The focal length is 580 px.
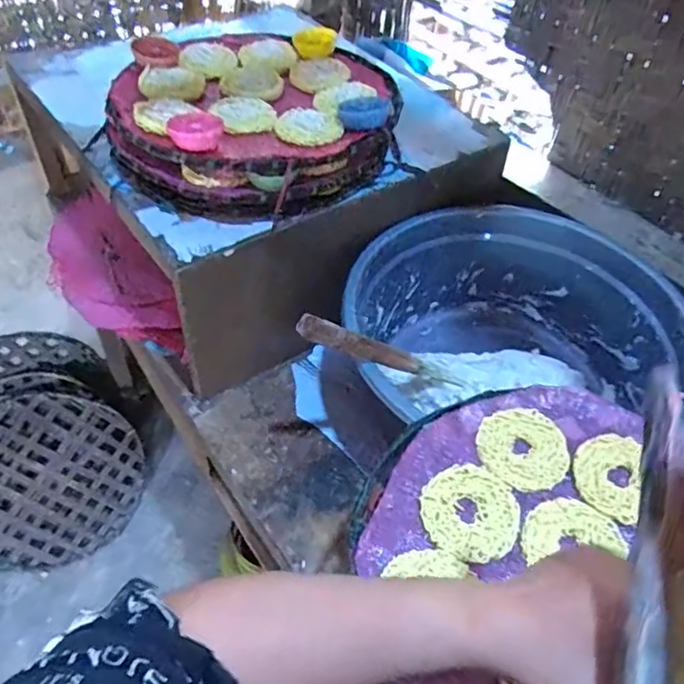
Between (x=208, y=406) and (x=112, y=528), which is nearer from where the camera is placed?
(x=208, y=406)

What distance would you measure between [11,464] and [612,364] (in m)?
1.292

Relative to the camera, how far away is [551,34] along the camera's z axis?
0.957 m

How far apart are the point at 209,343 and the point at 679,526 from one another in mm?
547

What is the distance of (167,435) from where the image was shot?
1.515 m

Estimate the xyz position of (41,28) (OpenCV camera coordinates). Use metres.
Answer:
(-0.573, -0.598, 1.105)

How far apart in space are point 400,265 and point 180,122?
1.125ft

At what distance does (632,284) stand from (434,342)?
0.912 feet

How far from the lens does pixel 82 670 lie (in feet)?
0.856

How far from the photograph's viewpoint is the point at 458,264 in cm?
85.7

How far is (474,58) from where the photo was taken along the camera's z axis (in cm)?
129.4

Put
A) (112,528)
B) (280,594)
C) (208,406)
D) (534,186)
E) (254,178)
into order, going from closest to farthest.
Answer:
(280,594)
(254,178)
(208,406)
(534,186)
(112,528)

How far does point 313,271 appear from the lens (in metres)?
0.743

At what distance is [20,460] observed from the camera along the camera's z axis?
1354 millimetres

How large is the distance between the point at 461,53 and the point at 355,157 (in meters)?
0.786

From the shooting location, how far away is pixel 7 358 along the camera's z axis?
4.393 feet

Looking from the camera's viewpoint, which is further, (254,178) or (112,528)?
(112,528)

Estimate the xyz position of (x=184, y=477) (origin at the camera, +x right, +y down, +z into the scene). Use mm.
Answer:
(-418, 361, 1537)

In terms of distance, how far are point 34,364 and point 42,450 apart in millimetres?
203

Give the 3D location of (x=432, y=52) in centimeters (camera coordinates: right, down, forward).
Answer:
(19.9, -63.9, 127.8)

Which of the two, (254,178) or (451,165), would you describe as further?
(451,165)

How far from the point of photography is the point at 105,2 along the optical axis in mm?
1137

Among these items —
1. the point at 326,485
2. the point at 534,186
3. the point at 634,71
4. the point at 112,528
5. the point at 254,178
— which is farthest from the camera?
the point at 112,528
